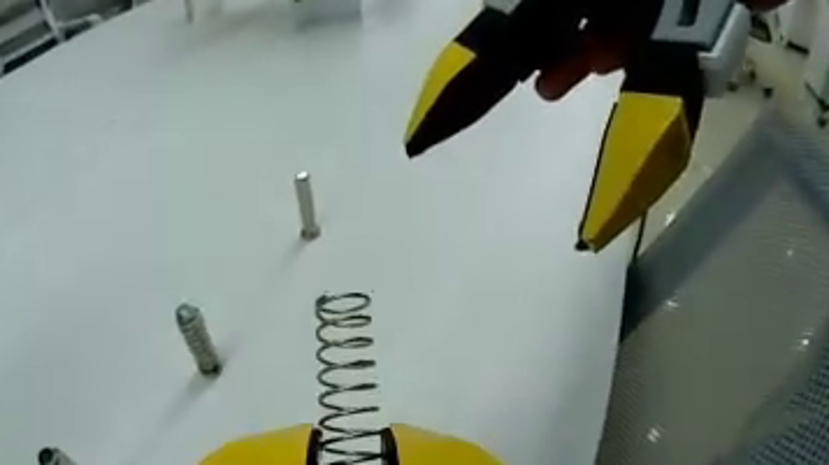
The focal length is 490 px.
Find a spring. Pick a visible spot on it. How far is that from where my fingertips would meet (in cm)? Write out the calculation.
Where the fingertips would meet: at (374, 433), depth ≈ 11.6 cm
Spring: at (354, 319), depth ≈ 32.0 cm
Ahead = object depth − fingertip depth = 32.0 − 11.6 = 20.4 cm
Right of the fingertips ≈ -0.8 cm
Down from the fingertips ≈ 1.9 cm
Distance = √(ahead² + right² + down²) = √(20.4² + (-0.8)² + 1.9²) = 20.5 cm
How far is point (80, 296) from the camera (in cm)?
34.7
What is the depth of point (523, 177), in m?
0.432
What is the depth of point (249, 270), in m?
0.362
